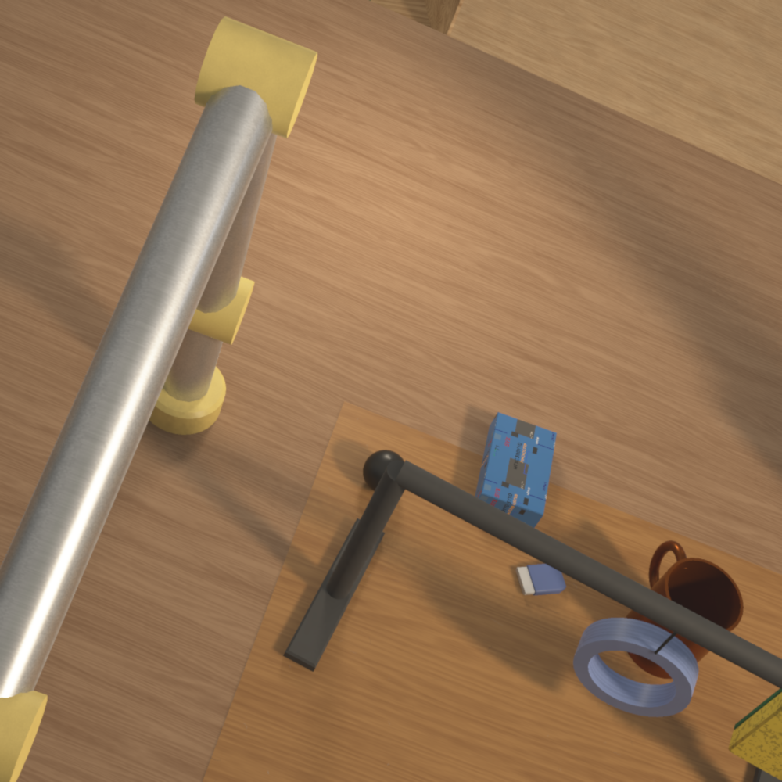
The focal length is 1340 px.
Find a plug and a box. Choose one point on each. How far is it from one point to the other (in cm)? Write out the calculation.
Plug: at (540, 579), depth: about 128.7 cm
Box: at (516, 468), depth: about 133.6 cm
Gap across the image: about 10.6 cm
Depth gap = 133.6 - 128.7 = 4.9 cm
Distance = sqrt(gap across the image^2 + depth gap^2) = sqrt(10.6^2 + 4.9^2) = 11.7 cm
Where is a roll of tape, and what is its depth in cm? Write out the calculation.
Position in the image: (643, 645)
Edges: (578, 647), (694, 686)
Size in pixels = sqrt((694 - 578)^2 + (686 - 647)^2) = 122 px
Actual size: about 10.0 cm
Distance = focal length * actual size / size in pixels = 1340 * 10.0 / 122 = 109.8 cm
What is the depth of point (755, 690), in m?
1.293
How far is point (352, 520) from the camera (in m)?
1.278
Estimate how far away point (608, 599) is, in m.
1.307
